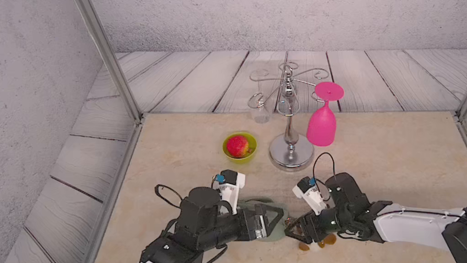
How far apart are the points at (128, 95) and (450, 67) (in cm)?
108.6
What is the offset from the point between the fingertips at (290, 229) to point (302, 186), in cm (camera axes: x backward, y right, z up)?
4.8, 2.7, 11.6
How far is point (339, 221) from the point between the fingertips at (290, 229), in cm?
15.4
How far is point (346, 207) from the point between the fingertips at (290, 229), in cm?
20.7
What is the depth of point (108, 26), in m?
1.01
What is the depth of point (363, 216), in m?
0.70
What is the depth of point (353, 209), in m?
0.74
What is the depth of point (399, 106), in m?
1.26
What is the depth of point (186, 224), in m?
0.60
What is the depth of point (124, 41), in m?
1.05
